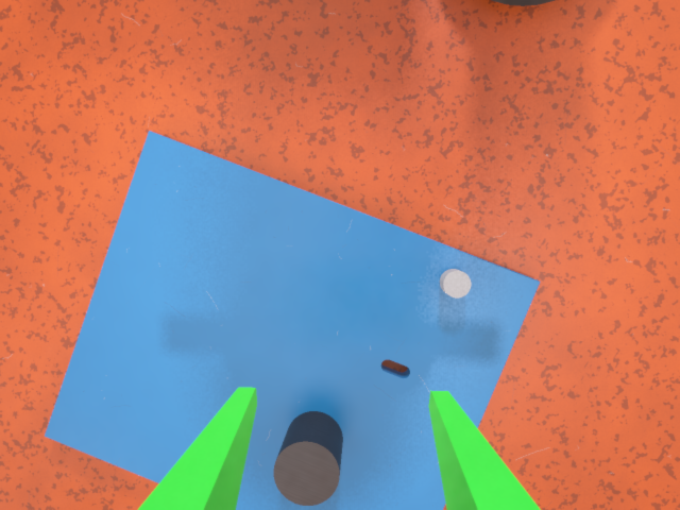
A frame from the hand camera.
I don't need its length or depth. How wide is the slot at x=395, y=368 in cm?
~0.7 centimetres
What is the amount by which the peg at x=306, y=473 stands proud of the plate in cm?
~3.2 centimetres
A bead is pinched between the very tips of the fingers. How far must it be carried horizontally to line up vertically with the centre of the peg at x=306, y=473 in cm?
~6.6 centimetres
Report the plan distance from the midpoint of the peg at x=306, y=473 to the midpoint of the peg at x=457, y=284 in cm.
~10.9 centimetres
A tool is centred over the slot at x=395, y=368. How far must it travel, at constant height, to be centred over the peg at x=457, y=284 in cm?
~5.3 centimetres
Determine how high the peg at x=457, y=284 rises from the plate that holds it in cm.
~1.0 centimetres
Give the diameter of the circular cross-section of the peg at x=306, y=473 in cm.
~3.0 centimetres
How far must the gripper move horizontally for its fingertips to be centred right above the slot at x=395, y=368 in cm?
~3.3 centimetres
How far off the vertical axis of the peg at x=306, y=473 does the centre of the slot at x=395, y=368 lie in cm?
~5.6 centimetres
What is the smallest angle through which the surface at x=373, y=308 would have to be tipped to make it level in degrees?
~0°
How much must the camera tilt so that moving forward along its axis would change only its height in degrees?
~5°
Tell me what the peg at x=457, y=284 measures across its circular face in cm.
~1.3 centimetres
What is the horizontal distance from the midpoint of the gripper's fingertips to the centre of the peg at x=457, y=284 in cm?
~5.4 centimetres
